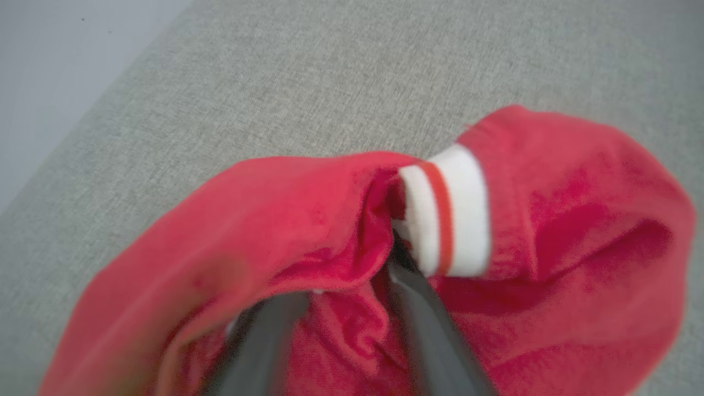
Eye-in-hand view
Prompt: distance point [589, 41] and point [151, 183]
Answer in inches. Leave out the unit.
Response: 9.9

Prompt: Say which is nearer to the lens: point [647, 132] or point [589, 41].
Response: point [647, 132]

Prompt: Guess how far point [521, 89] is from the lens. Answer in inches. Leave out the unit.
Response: 5.4

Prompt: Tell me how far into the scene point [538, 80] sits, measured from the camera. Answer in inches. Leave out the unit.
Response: 5.5

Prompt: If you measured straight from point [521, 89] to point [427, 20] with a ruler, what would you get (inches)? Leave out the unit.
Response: 2.7

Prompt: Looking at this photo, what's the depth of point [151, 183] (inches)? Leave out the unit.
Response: 5.0

